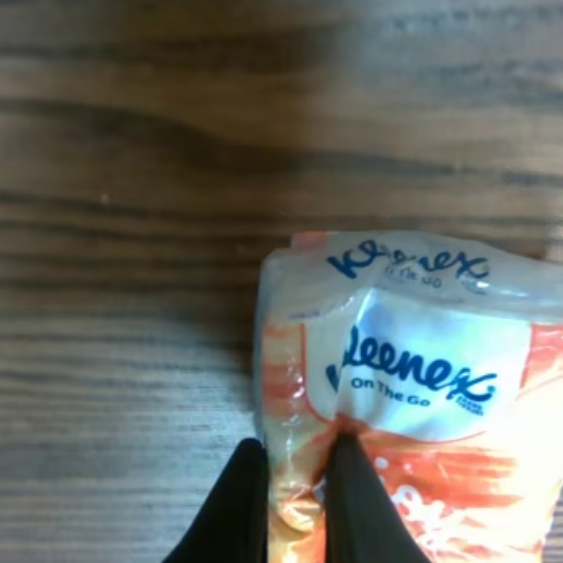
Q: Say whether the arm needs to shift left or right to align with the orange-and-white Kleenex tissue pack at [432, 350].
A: Right for the orange-and-white Kleenex tissue pack at [432, 350].
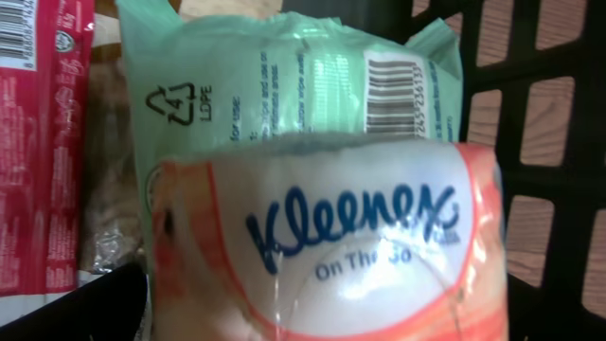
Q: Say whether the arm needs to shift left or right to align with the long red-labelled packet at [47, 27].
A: Left for the long red-labelled packet at [47, 27].
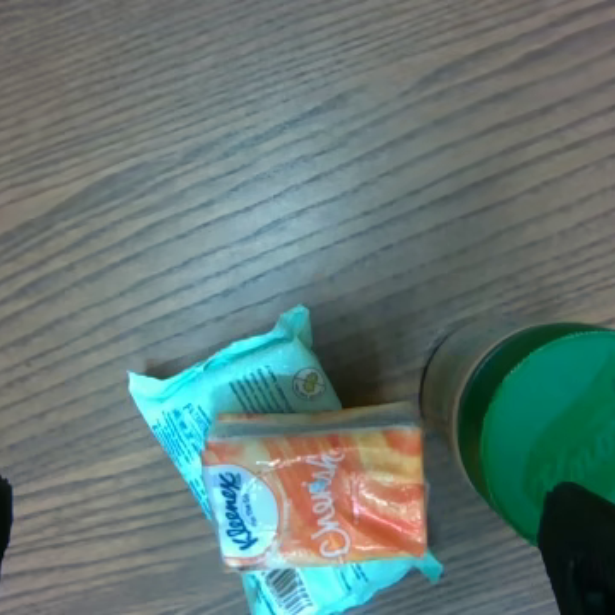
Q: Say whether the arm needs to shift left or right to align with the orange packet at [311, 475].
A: Right for the orange packet at [311, 475].
